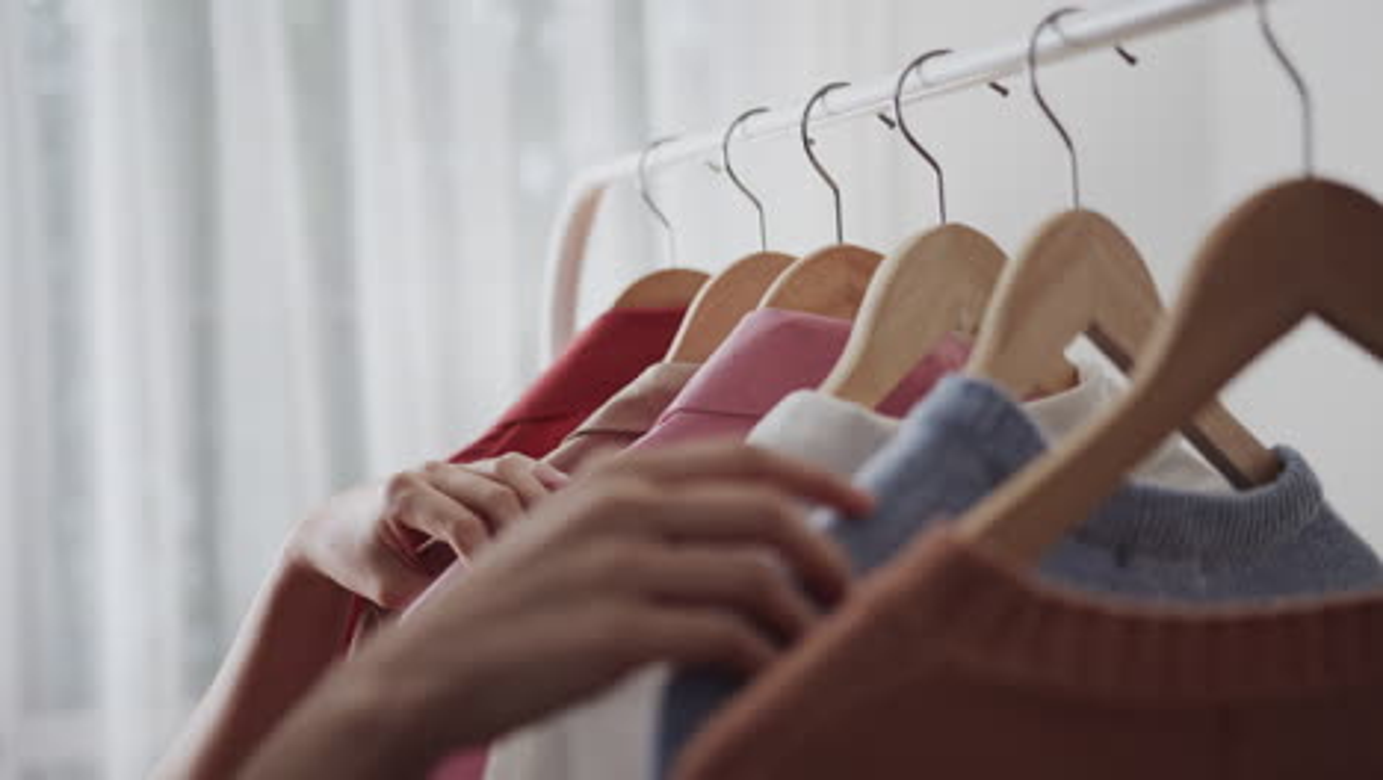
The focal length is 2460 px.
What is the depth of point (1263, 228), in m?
1.082
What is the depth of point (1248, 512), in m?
1.173
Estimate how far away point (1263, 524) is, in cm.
117.9
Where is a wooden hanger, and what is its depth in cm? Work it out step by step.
Pixel: (1097, 311)
Edges: (1032, 39), (1233, 483)
Apparent size = √((1233 − 1032)² + (483 − 39)²) = 487 px
Physical size ≈ 24.0 cm
Depth = focal length × physical size ÷ apparent size = 2460 × 24.0 ÷ 487 = 121.2 cm
